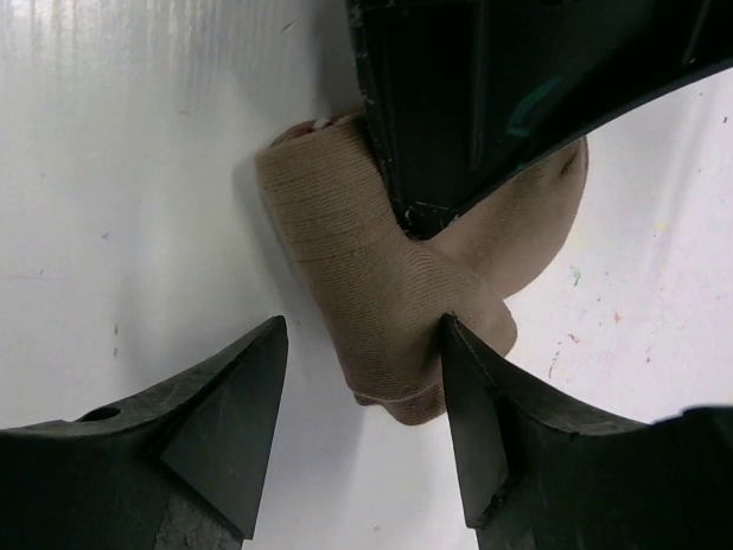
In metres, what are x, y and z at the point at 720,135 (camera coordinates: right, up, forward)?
(0.166, 0.065, 0.211)

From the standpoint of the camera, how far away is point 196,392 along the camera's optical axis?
0.290 feet

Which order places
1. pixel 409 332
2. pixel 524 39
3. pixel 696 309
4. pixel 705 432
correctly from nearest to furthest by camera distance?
pixel 705 432
pixel 524 39
pixel 409 332
pixel 696 309

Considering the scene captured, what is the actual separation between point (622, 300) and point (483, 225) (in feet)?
0.332

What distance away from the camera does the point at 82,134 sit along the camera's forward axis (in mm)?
125

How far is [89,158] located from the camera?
127mm

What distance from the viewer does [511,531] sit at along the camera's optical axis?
0.076 meters

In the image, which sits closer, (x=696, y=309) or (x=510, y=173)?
(x=510, y=173)

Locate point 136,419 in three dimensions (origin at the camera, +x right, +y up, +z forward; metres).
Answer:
(-0.036, -0.023, 0.074)

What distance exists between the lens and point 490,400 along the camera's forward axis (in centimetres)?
8.5

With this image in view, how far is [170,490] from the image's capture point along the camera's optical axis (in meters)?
0.071

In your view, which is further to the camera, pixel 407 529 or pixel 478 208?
pixel 407 529

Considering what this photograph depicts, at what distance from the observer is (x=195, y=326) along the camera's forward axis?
5.97 inches

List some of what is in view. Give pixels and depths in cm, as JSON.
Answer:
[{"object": "thick roll", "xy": [369, 273], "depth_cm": 13.3}]

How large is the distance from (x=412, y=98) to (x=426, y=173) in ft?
0.080

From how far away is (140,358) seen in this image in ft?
0.488

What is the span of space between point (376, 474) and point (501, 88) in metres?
0.163

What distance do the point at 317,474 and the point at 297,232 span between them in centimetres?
10.8
